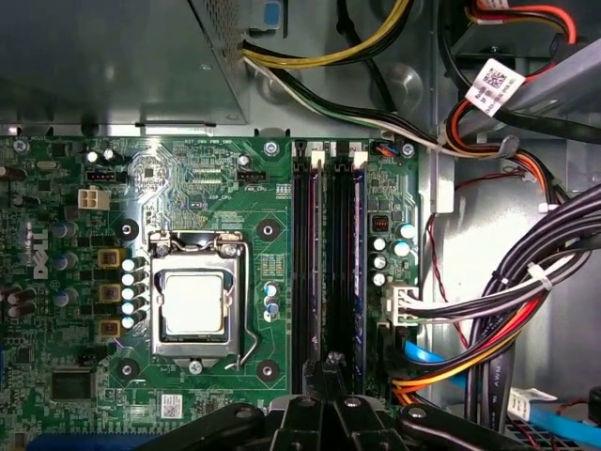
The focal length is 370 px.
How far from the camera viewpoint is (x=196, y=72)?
137 millimetres

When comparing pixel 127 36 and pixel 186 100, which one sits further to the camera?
pixel 186 100

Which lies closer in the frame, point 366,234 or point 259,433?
point 259,433

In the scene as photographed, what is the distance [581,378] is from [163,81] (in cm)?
27.6

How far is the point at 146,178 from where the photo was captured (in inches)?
7.78

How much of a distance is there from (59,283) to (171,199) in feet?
0.246

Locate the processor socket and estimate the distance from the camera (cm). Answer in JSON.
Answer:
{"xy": [193, 306], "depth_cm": 19.3}

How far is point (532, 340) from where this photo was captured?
0.219 meters

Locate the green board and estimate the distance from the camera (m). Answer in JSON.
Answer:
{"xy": [74, 189], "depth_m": 0.197}

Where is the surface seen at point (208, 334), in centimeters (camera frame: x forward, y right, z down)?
(19.4, -4.8, 5.4)

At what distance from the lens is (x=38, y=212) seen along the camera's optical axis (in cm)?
19.7

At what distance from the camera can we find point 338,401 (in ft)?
0.369

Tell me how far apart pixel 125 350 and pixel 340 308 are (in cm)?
11.7

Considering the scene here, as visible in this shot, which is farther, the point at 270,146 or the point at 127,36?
the point at 270,146

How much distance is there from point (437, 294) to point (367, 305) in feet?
0.151

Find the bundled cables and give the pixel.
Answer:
[526, 300]

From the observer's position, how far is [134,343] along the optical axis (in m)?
0.198

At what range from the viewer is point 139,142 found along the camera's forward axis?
197mm

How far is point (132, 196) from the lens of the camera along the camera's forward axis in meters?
0.198

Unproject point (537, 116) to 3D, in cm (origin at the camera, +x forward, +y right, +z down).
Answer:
(13.4, 8.7, -4.2)
